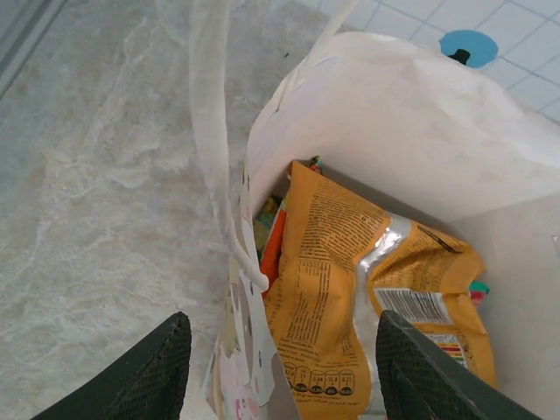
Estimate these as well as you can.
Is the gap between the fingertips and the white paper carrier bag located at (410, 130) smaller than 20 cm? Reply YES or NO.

YES

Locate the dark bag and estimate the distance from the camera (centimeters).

Not in view

